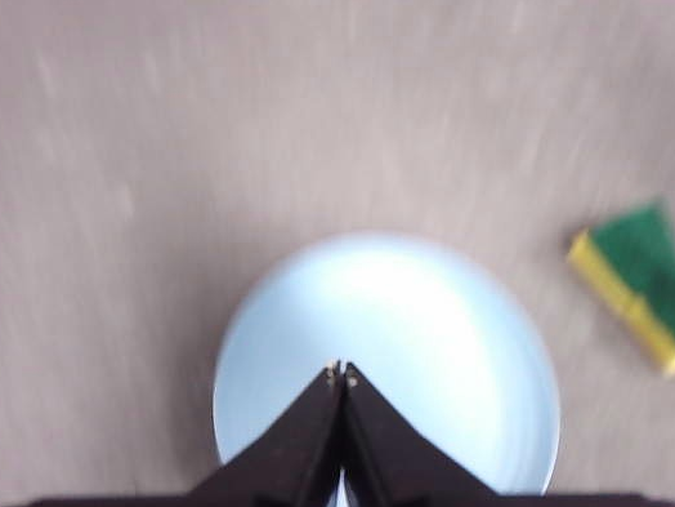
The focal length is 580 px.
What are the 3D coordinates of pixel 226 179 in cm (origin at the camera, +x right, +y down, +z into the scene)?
(-8.4, -5.6, 44.4)

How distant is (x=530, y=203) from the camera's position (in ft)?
1.47

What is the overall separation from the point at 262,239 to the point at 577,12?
1.276 feet

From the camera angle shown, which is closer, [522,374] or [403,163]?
[522,374]

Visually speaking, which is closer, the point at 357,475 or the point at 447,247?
the point at 357,475

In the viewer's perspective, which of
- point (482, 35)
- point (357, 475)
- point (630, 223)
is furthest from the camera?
point (482, 35)

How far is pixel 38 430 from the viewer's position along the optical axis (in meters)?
0.34

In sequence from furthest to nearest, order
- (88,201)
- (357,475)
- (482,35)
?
(482,35)
(88,201)
(357,475)

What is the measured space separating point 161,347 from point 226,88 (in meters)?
0.23

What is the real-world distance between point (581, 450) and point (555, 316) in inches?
3.48

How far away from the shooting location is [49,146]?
0.45 m

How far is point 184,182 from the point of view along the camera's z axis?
440 mm

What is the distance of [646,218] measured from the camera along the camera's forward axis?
39.7 centimetres

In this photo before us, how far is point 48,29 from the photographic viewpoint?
1.683 ft

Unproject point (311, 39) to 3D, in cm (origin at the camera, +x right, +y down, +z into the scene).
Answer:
(-2.4, -19.1, 52.8)

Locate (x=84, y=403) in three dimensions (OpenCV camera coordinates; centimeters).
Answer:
(-15.1, 8.9, 35.0)

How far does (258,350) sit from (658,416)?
0.835 ft

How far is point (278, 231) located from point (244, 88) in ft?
0.48

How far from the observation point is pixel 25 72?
48.6 cm

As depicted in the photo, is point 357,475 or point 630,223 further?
point 630,223

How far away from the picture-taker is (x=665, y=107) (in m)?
0.51

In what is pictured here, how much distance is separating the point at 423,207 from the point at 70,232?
0.831ft

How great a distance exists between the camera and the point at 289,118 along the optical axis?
0.48 m
